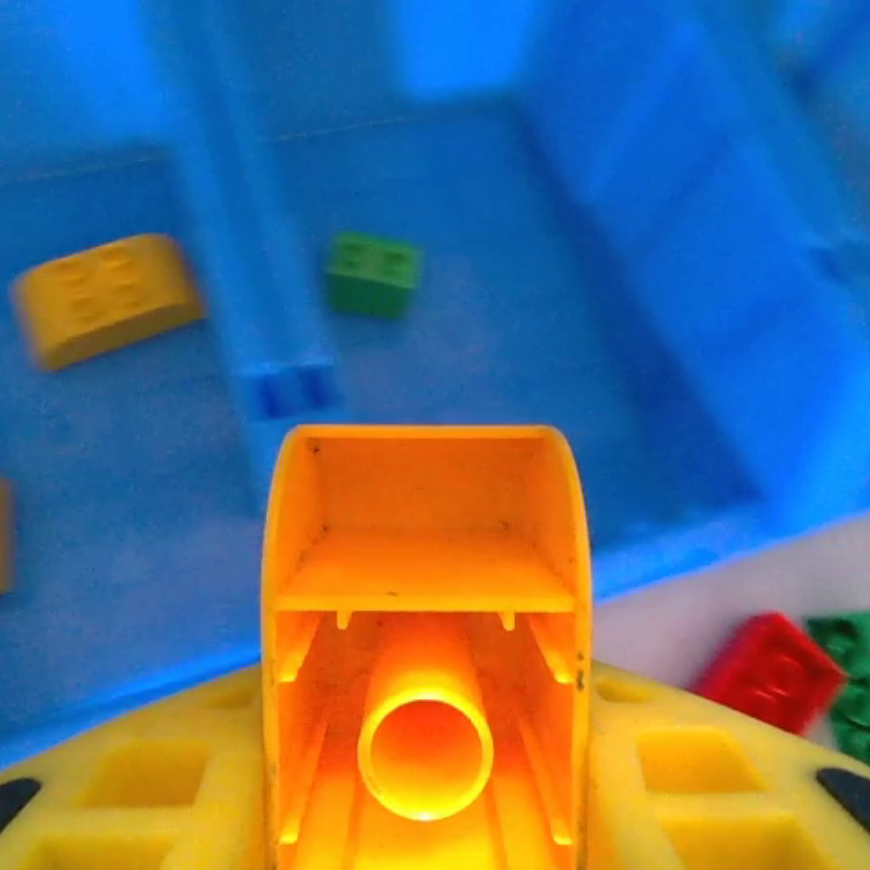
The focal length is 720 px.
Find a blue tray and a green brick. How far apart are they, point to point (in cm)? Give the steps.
Blue tray: at (660, 281), depth ≈ 25.4 cm
Green brick: at (370, 272), depth ≈ 26.3 cm
Offset across the image ≈ 10.4 cm
Depth offset = 26.3 - 25.4 = 0.9 cm
Total distance = sqrt(offset across the image^2 + depth offset^2) = sqrt(10.4^2 + 0.9^2) = 10.4 cm
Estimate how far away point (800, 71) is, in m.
0.347
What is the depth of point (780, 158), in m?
0.200
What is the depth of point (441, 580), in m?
0.074
